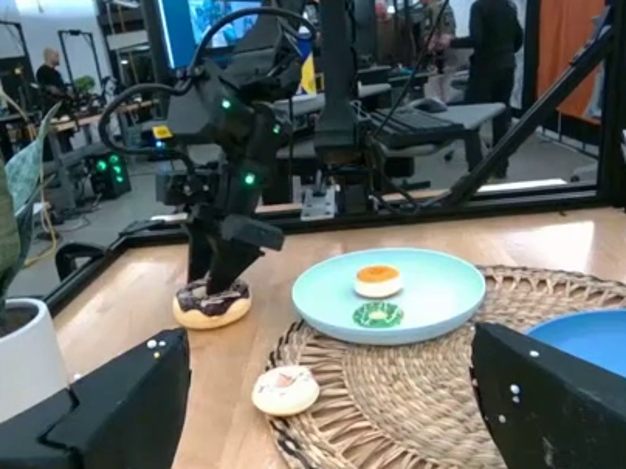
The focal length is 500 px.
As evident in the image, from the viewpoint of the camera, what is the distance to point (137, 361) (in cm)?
8.3

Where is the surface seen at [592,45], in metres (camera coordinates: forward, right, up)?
(0.655, 0.349, 0.236)

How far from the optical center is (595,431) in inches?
2.77

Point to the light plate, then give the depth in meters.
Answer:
[439,294], 0.500 meters

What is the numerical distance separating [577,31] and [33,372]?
14.098ft

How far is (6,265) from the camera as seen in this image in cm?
36.7

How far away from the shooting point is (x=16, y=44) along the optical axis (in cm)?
433.0

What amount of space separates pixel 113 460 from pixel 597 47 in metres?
0.75

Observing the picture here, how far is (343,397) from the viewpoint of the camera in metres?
0.37

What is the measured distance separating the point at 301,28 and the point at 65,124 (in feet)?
12.04

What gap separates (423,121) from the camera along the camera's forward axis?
99.4 centimetres

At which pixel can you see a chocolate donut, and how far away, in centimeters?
(211, 302), 50.1 centimeters

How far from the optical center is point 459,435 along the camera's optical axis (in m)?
0.32

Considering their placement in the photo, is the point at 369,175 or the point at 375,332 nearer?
the point at 375,332

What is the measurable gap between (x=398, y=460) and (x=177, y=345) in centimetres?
26.1

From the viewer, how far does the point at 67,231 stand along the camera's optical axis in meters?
3.41

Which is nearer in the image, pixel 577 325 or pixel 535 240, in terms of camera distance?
pixel 577 325

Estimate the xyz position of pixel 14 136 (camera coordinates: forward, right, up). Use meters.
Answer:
(3.555, -2.196, 0.719)
